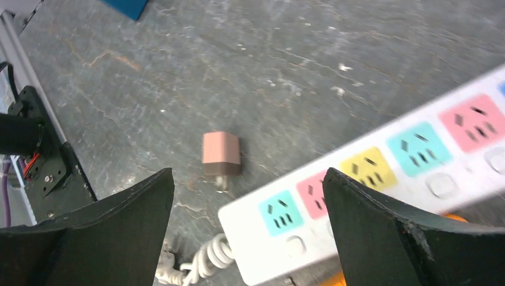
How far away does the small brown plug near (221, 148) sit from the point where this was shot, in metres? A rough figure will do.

about 0.25 metres

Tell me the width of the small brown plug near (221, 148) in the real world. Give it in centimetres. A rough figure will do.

about 4 centimetres

